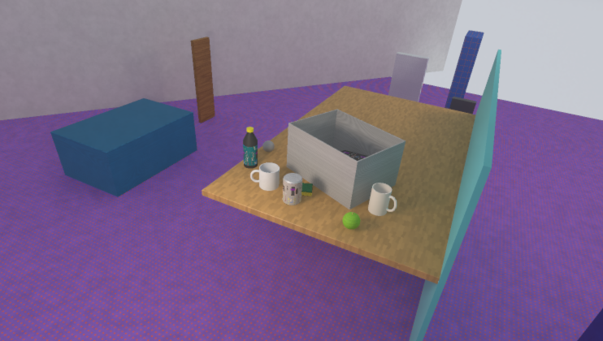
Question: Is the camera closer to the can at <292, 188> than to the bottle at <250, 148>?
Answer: yep

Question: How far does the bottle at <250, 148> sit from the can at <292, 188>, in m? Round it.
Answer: about 0.3 metres

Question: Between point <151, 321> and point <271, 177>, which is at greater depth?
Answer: point <151, 321>

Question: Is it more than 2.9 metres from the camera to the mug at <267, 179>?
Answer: nope

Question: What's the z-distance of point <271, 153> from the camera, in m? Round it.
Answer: about 1.8 metres

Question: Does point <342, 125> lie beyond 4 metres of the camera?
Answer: nope

